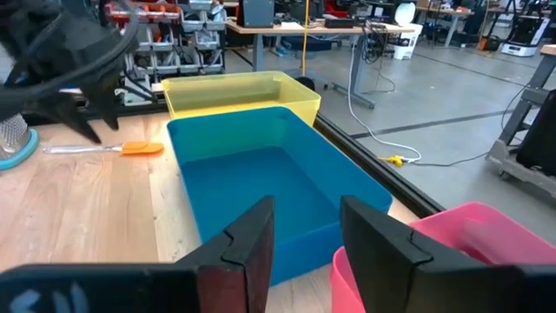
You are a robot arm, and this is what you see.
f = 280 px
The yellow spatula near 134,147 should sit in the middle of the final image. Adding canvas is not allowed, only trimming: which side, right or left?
right
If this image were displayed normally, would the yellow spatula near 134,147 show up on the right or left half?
left
